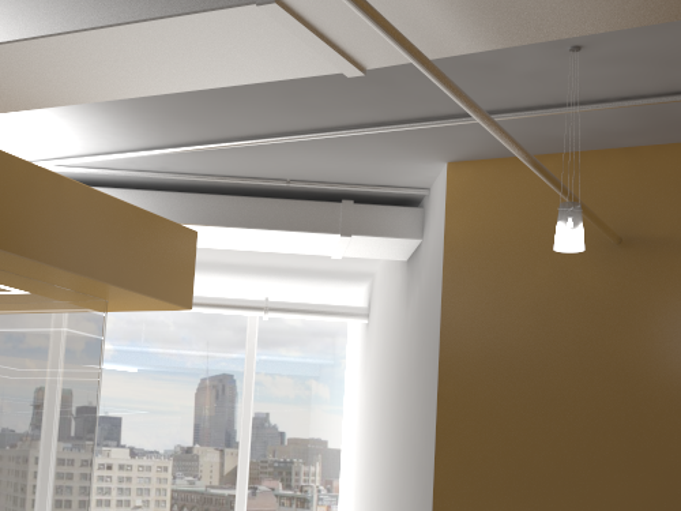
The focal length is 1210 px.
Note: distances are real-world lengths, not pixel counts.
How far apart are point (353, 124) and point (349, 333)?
889 cm

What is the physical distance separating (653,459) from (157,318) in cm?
1005

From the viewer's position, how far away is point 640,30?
7183 millimetres

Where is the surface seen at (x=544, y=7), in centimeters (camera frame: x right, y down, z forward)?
(92, -113, 575)

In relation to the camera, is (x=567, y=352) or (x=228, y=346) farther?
(x=228, y=346)

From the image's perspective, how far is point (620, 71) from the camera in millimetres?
7834

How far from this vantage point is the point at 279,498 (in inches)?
679

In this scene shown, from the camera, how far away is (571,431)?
358 inches

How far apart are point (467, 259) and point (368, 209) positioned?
158cm

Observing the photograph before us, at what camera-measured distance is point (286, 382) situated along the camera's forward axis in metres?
17.6

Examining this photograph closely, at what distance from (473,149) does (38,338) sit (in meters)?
3.69

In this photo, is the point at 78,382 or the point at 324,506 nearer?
the point at 78,382

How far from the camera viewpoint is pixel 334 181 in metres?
10.7

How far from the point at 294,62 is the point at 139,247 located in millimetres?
3665

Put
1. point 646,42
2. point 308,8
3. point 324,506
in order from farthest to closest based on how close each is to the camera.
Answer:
point 324,506, point 646,42, point 308,8

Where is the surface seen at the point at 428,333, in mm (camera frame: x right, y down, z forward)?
(730, 656, 10281)

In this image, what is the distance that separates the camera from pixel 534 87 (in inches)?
322

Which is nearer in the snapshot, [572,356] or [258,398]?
[572,356]

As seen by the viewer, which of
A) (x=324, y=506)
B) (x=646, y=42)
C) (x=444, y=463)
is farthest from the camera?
(x=324, y=506)

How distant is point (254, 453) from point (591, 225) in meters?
9.09

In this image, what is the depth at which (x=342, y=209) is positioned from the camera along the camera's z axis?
11000mm

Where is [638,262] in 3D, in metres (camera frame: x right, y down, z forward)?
(2.16, 0.06, 9.16)

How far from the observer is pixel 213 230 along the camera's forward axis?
36.3 ft
